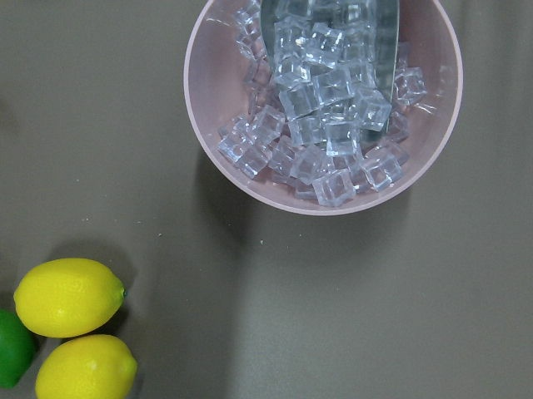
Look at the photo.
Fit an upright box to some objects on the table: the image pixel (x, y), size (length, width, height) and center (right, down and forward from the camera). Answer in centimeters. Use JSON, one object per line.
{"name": "yellow lemon", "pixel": [61, 298], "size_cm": [8.0, 6.2, 6.3], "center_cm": [-16.6, 8.3, 34.3]}

